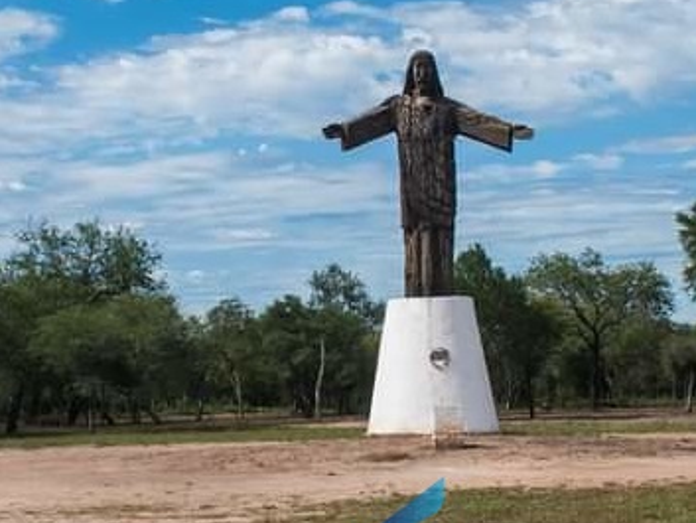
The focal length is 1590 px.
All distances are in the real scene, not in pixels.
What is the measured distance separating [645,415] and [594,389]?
628 inches

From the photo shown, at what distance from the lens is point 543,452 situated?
23.5 meters

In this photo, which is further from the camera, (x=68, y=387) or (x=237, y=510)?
(x=68, y=387)

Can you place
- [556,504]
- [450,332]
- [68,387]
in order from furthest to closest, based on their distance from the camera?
[68,387] → [450,332] → [556,504]

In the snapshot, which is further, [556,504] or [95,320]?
[95,320]

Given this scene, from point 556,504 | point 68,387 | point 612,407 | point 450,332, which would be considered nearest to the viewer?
point 556,504

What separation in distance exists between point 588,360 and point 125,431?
3318 cm

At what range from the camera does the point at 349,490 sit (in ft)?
63.4

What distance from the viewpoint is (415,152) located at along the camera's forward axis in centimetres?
2510

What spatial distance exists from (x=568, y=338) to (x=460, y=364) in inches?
2007

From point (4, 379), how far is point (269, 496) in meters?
39.0

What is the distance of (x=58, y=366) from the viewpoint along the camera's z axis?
56987mm

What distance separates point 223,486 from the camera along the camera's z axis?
20832mm

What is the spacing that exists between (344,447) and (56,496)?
6746 millimetres

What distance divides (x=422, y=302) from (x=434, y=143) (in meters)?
2.54

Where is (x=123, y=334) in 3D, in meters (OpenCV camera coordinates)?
(-8.24, 2.67, 58.35)

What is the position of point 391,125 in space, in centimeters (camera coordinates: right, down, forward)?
(69, -217, 2524)

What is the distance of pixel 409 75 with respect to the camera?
25249 mm

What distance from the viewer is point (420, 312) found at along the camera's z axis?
81.7ft

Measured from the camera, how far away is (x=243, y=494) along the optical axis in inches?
763

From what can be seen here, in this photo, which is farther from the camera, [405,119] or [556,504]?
[405,119]

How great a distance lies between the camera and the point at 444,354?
2475 cm

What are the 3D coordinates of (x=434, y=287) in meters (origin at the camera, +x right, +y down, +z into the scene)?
(1.38, 0.41, 25.20)
